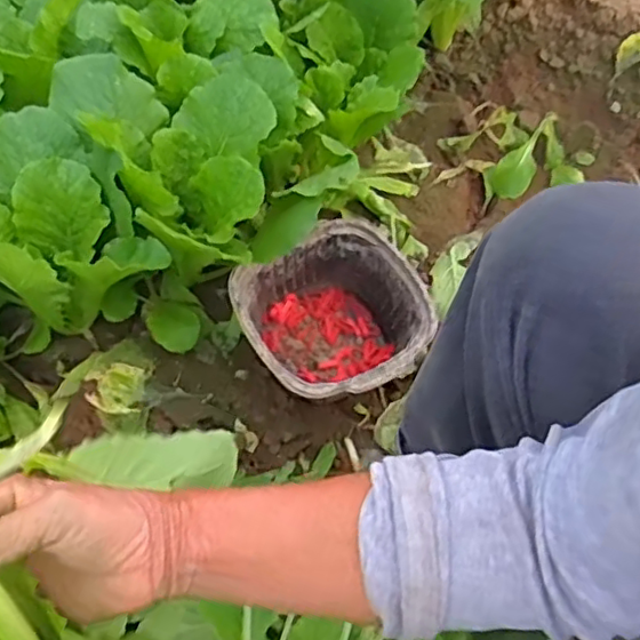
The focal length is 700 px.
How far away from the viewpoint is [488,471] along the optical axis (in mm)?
369

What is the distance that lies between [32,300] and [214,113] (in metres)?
0.25

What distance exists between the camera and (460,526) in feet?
1.18

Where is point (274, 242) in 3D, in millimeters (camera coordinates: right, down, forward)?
(-44, -75, 686)

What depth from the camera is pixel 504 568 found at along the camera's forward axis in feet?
1.15

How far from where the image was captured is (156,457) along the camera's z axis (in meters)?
0.47

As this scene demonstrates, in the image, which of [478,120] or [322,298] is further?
[478,120]

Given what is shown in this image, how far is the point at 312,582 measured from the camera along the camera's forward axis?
0.37 metres

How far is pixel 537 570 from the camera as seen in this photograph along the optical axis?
344 millimetres

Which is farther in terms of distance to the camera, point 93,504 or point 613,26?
point 613,26

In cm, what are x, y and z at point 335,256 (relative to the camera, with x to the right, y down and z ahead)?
(1.8, -7.3, 81.4)

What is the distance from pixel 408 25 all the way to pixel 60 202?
1.473ft

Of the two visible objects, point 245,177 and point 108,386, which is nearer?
point 245,177

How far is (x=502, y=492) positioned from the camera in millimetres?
359

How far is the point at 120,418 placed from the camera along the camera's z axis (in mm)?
771

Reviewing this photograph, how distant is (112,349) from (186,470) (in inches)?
14.99

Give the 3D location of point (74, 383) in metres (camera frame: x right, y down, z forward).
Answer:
(-0.268, 0.069, 0.780)

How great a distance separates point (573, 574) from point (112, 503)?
0.23m

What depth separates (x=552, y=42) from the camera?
0.98m

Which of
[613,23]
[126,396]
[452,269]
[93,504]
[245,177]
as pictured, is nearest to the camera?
[93,504]

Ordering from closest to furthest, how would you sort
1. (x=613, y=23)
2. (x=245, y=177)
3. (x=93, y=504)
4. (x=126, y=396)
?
(x=93, y=504) → (x=245, y=177) → (x=126, y=396) → (x=613, y=23)

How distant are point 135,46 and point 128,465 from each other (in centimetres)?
46.2

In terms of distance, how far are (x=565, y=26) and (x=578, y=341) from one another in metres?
0.76
